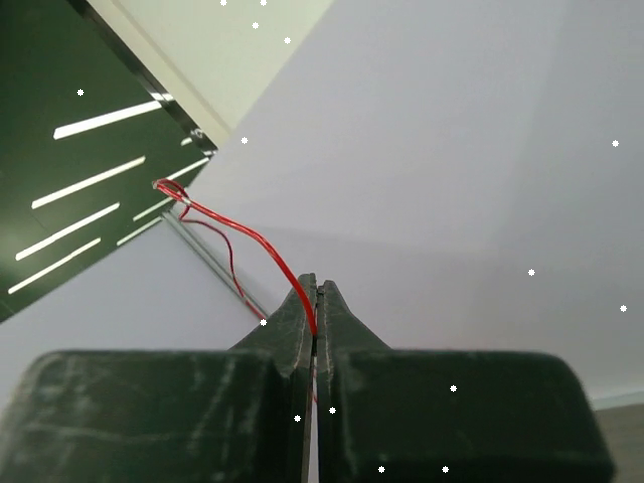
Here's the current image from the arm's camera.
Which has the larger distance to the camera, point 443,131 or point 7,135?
point 7,135

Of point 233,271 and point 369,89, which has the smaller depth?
point 369,89

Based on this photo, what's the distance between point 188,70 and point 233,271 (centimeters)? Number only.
54.9

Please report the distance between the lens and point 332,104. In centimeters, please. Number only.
73.6

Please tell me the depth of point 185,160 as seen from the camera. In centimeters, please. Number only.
336.7

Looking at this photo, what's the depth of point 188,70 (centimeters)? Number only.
102.7

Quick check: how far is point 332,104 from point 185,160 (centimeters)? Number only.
292.3

